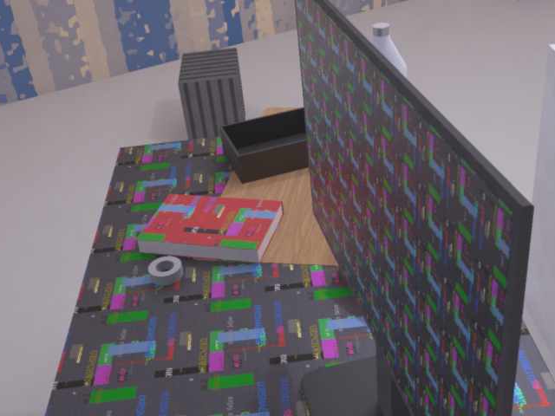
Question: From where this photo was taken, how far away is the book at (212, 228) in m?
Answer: The book at (212, 228) sits about 1.3 m away.

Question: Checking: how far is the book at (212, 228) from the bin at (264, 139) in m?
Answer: About 0.4 m apart.

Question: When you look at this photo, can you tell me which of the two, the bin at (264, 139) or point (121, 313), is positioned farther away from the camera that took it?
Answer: It would be the bin at (264, 139).

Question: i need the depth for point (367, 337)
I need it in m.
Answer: Point (367, 337) sits about 1.1 m away.

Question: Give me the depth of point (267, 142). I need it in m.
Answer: 1.6 m.

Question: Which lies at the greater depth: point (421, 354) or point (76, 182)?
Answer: I think point (76, 182).

